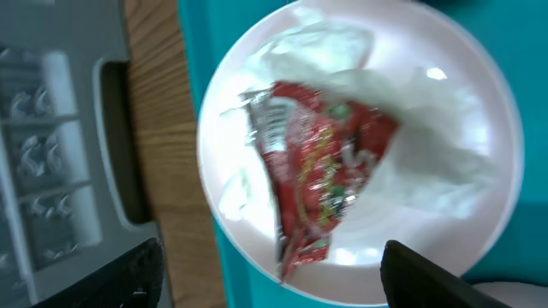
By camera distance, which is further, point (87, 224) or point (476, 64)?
point (87, 224)

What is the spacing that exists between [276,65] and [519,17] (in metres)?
0.129

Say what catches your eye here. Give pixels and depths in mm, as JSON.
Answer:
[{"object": "wrapper", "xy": [317, 171], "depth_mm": 124}, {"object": "paper", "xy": [420, 146], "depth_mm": 157}, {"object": "plate", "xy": [488, 102], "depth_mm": 136}]

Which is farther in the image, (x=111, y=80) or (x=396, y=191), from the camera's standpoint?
(x=111, y=80)

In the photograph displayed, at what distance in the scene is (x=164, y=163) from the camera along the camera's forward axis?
0.850ft

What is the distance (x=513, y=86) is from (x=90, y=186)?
29.6 centimetres

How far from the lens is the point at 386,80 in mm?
160

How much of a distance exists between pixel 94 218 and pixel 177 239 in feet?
0.240

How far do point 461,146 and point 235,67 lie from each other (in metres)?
0.145

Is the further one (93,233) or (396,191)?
(93,233)

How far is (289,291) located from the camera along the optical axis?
0.714ft

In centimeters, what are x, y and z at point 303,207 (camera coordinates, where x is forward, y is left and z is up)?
(13.4, -1.5, -2.6)

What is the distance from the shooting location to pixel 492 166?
14.1cm

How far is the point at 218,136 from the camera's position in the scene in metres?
0.210

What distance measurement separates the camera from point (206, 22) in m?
0.216

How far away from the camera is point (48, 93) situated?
0.681 feet

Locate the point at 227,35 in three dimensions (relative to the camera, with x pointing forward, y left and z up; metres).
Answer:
(0.211, 0.034, 0.090)

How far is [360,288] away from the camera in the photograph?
0.592ft
